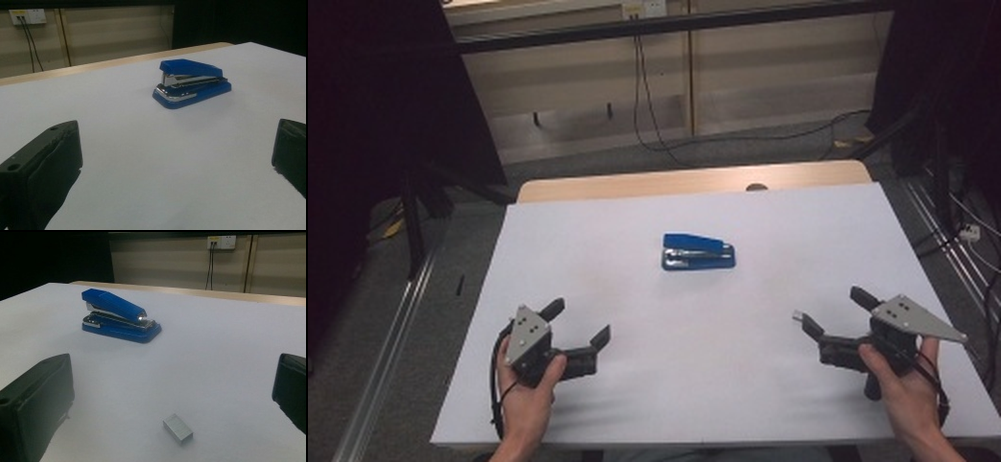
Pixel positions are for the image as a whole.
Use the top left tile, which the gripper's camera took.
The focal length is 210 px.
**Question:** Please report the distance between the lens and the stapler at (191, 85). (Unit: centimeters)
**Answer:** About 31.8 centimeters from the camera.

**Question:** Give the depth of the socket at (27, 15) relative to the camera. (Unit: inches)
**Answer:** 45.9 inches.

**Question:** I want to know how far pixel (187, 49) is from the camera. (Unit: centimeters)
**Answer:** Its depth is about 62.8 centimeters.

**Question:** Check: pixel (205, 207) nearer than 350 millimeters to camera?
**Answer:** Yes

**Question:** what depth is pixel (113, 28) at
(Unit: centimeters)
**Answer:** It's 151.6 centimeters away.

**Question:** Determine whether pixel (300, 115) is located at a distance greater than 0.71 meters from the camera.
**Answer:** No

